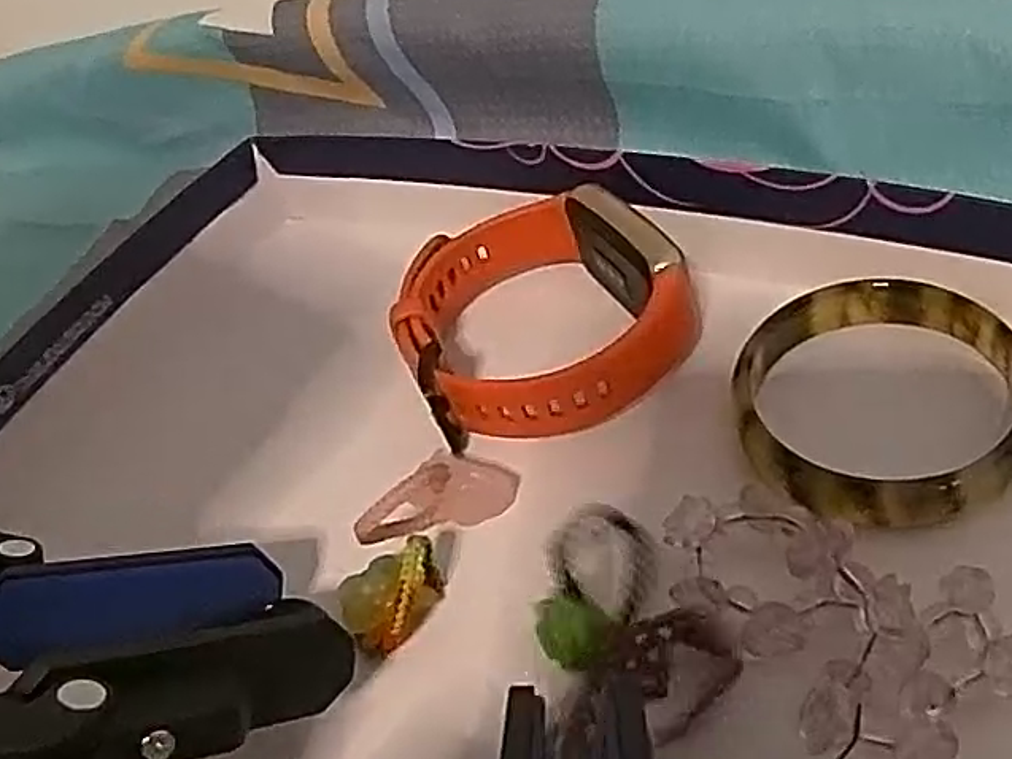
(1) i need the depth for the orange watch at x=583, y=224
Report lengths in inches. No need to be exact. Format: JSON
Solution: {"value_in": 9}
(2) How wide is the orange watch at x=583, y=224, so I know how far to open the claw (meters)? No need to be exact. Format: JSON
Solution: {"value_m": 0.06}
